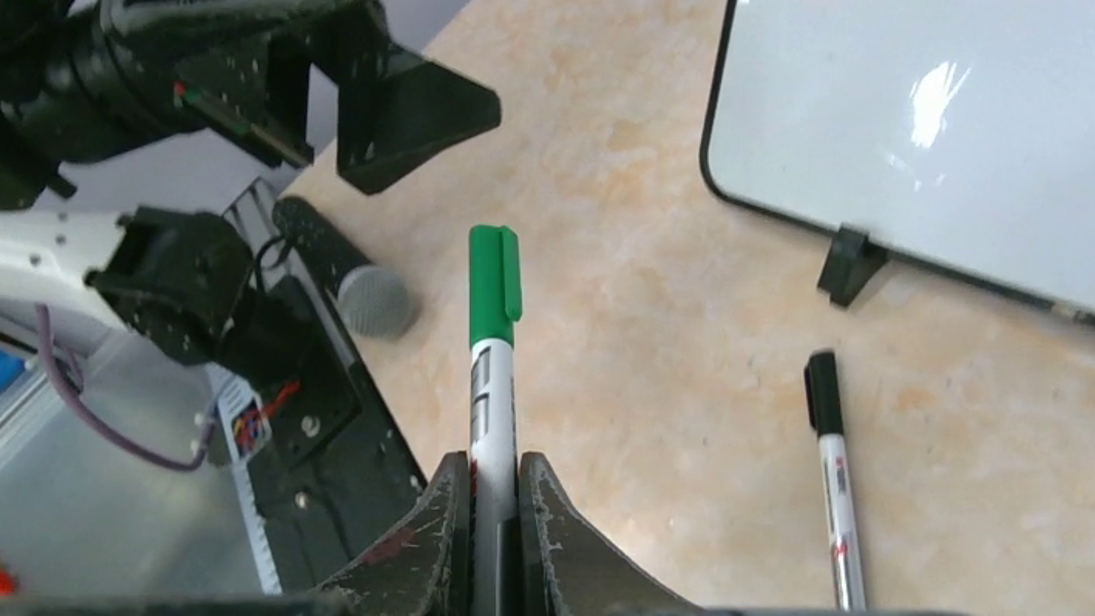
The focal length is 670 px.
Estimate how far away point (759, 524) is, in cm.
29.0
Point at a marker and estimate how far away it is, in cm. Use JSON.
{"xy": [822, 371], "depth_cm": 29.6}
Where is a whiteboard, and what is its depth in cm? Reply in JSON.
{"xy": [955, 124], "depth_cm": 25.9}
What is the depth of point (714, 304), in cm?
35.4
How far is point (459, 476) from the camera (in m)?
0.119
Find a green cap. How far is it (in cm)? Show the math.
Position in the image: (494, 247)
Opposite edges: (470, 285), (519, 285)
Span in pixels = 519 - 470 = 49 px
Real span ≈ 1.2 cm
Depth = focal length × real span / span in pixels = 670 × 1.2 / 49 = 16.4 cm
